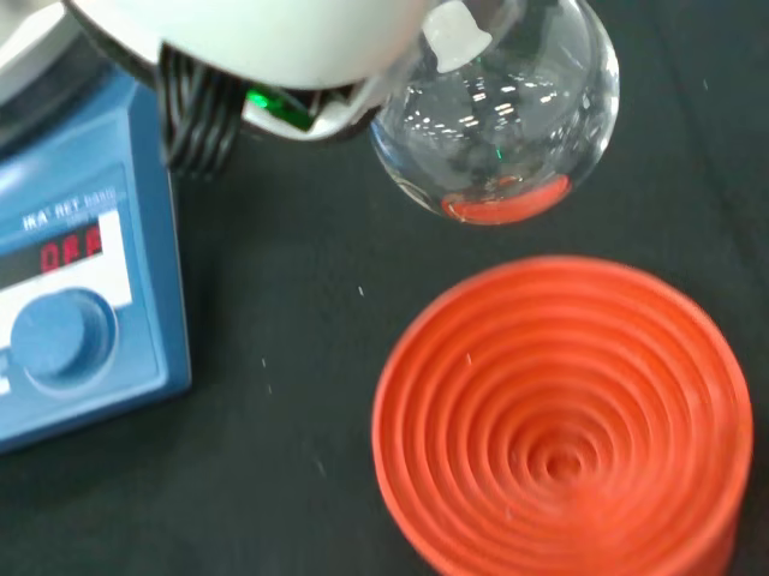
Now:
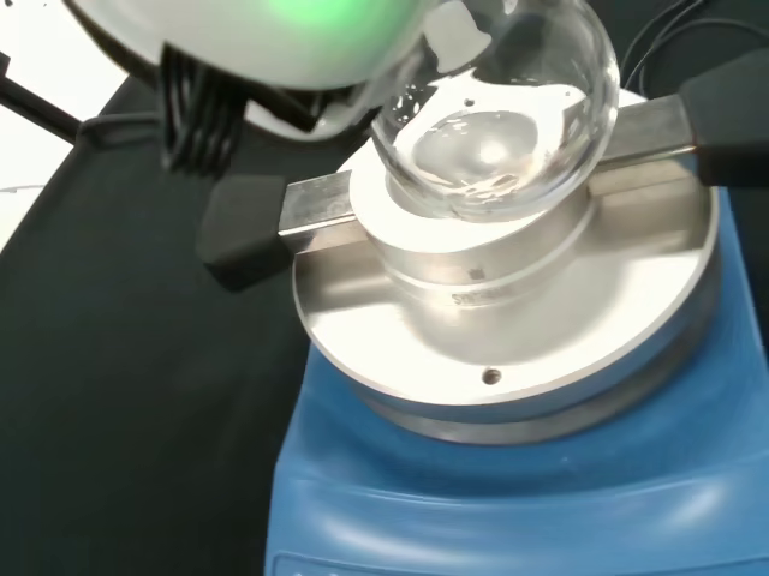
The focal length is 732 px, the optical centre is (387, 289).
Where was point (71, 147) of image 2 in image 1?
out of view
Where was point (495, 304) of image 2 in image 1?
out of view
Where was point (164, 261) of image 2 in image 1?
out of view
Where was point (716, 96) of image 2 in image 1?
out of view
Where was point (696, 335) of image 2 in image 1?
[91, 65]
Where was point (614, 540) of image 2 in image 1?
[28, 186]
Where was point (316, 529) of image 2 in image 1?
out of view
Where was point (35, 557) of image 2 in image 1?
out of view
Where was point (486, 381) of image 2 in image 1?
out of view
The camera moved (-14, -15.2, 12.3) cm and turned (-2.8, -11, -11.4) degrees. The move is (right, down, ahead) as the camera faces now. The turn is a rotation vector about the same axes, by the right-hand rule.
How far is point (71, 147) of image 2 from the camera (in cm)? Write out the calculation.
Same point in image 1: out of view, so can't triangulate
Estimated depth ≈ 58.8 cm
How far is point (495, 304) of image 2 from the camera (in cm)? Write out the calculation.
Same point in image 1: out of view, so can't triangulate
Estimated depth ≈ 22.6 cm
